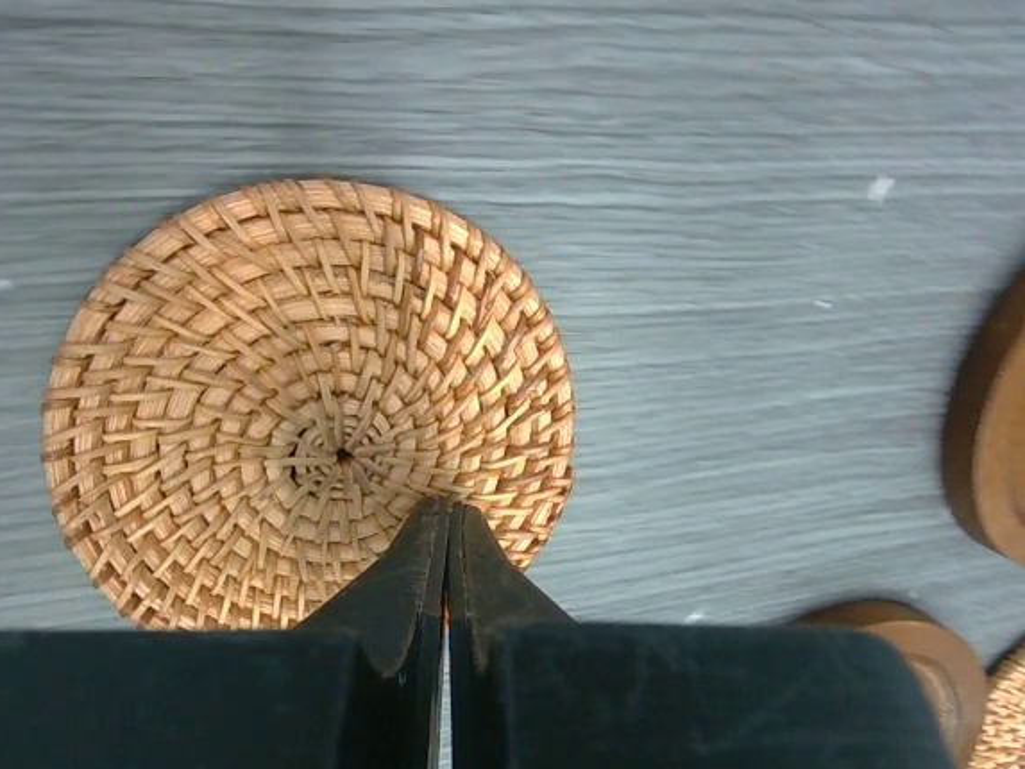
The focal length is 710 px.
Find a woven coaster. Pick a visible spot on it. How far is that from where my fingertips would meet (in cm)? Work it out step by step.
Where the fingertips would meet: pixel (442, 511), depth ≈ 14.9 cm
Woven coaster: pixel (315, 356), depth ≈ 13.3 cm
Forward = object depth - fingertip depth = 13.3 - 14.9 = -1.6 cm
Right of the fingertips ≈ -2.4 cm
Down from the fingertips ≈ -3.1 cm
Total distance = sqrt(forward^2 + right^2 + down^2) = sqrt((-1.6)^2 + (-2.4)^2 + (-3.1)^2) = 4.2 cm
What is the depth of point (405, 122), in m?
0.13
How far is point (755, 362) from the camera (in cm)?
16.7
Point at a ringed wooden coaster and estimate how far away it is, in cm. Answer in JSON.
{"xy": [947, 666], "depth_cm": 20.9}
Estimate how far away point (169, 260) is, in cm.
12.2
